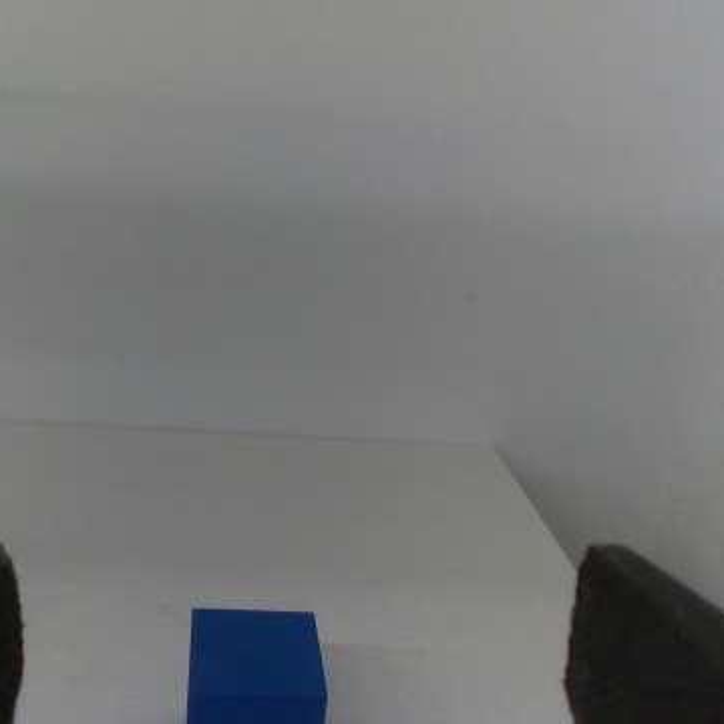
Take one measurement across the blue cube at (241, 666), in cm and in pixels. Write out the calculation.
Real size ≈ 5.0 cm
Edges: (190, 666), (322, 666)
Size in the image = 322 − 190 = 132 px
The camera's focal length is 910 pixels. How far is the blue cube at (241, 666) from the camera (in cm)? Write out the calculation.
Distance = focal length × real size ÷ size in the image = 910 × 5.0 ÷ 132 = 34.5 cm
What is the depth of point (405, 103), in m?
0.605
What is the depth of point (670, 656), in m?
0.093
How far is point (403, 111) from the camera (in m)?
0.607
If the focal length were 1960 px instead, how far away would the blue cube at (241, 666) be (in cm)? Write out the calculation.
Distance = focal length × real size ÷ size in the image = 1960 × 5.0 ÷ 132 = 74.2 cm
